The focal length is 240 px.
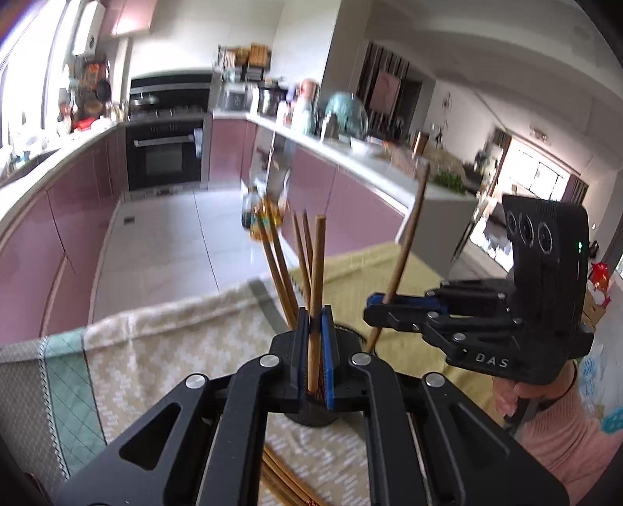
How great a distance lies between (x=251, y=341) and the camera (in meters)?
0.296

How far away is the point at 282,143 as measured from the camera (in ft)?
5.080

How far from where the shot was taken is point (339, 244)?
42.84 inches

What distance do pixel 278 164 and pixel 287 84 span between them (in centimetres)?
76.4

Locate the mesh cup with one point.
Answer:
(312, 419)

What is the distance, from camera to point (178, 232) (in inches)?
63.26

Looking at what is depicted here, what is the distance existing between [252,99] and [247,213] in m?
1.294

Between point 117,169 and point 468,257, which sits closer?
point 117,169

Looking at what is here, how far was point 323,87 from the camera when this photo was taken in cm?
147.6

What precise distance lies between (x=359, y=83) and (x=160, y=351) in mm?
3739

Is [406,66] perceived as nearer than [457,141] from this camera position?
Yes

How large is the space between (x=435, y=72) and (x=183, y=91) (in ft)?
13.634

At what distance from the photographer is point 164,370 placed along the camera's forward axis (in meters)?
0.223

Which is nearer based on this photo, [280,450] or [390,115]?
[280,450]

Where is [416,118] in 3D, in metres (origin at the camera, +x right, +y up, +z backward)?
(1.962, 2.508, -3.704)

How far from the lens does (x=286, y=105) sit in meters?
1.638

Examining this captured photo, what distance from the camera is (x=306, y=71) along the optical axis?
155.7cm

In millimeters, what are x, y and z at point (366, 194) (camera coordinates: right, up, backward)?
(205, 222, -884)
